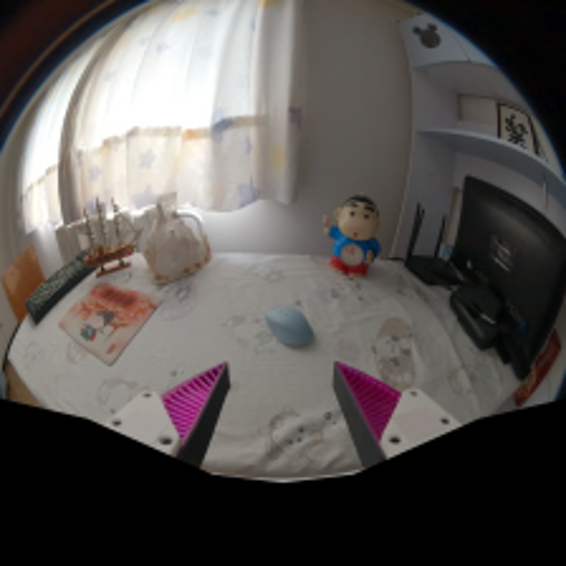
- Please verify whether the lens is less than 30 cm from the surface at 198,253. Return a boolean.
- False
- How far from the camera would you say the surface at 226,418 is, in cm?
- 25.5 cm.
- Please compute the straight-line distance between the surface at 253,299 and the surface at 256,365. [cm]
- 17.6 cm.
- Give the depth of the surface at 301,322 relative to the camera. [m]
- 0.385 m.
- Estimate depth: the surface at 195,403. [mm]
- 96 mm.
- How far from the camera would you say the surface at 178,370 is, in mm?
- 309 mm.
